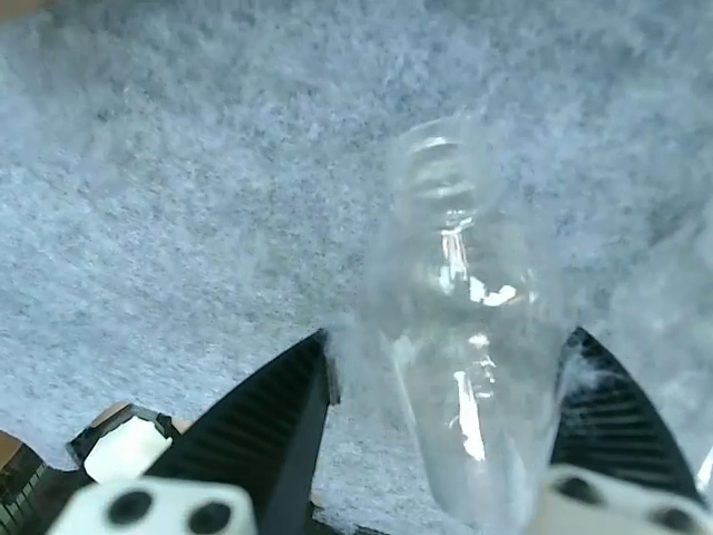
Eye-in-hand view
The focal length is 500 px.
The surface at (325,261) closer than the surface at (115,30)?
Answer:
no
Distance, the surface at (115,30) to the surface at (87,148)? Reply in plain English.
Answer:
Approximately 0.037 m.
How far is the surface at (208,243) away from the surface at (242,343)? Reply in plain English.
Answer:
Roughly 0.045 m in a straight line.
